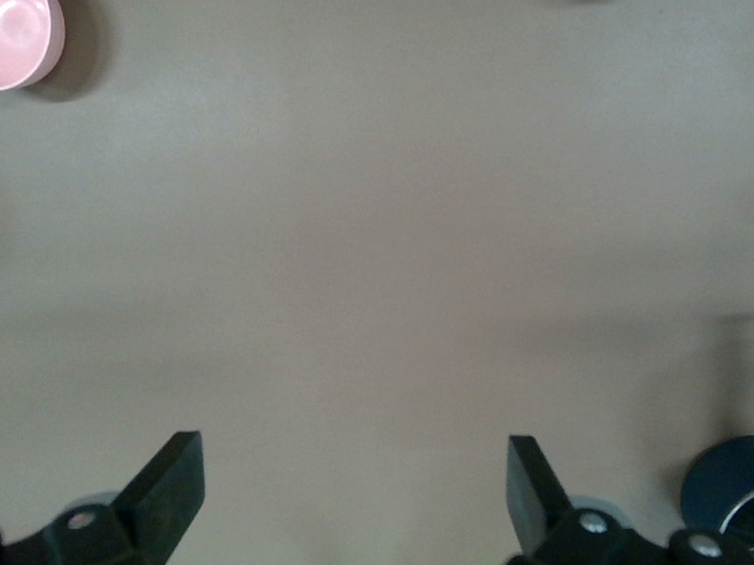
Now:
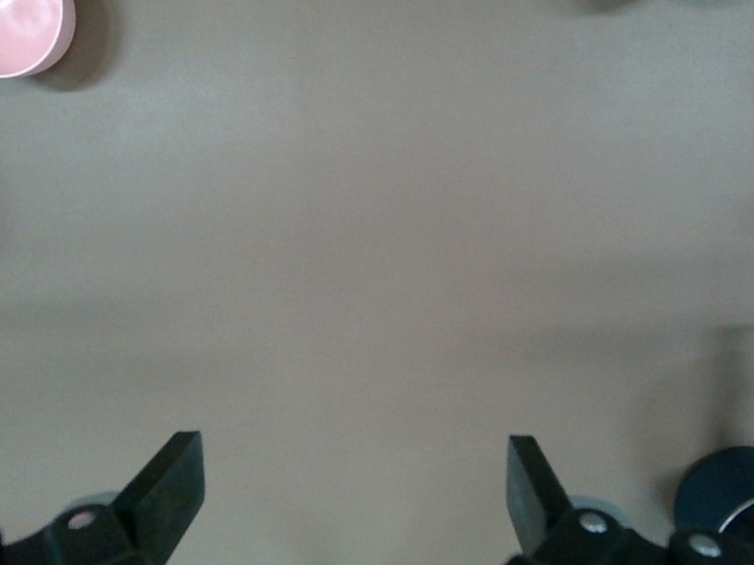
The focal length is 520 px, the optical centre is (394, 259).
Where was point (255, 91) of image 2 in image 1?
[244, 94]
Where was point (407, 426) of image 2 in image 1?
[409, 423]
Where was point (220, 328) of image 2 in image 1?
[219, 331]
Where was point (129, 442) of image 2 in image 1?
[134, 446]
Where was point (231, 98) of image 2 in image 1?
[221, 102]
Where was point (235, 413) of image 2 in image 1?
[237, 414]
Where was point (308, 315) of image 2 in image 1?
[306, 315]
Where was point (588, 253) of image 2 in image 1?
[585, 245]
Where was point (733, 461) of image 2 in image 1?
[739, 451]
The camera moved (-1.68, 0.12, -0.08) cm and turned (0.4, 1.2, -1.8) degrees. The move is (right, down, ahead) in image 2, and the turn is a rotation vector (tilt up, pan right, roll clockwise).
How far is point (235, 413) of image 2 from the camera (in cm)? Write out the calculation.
Same point in image 1: (237, 414)
Lens distortion: small
Without the rotation = (237, 414) rotated by (-0.4, -1.2, 1.8) degrees = (220, 414)
Parallax in x = 220 - 235 = -15 px
Pixels from centre = 220 - 394 = -174 px
Depth = (focal length * move right - pixels from centre * move ahead) / parallax = (520 * (-1.68) - (-174) * (-0.08)) / (-15) = (-873.6 - 13.92) / (-15) = -887.52 / (-15) = 59.2 cm
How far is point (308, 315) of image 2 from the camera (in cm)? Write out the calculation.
Same point in image 1: (306, 315)
Lens distortion: small
Without the rotation = (306, 315) rotated by (-0.4, -1.2, 1.8) degrees = (293, 316)
Parallax in x = 293 - 308 = -15 px
Pixels from centre = 293 - 394 = -101 px
Depth = (focal length * move right - pixels from centre * move ahead) / parallax = (520 * (-1.68) - (-101) * (-0.08)) / (-15) = (-873.6 - 8.08) / (-15) = -881.68 / (-15) = 58.8 cm
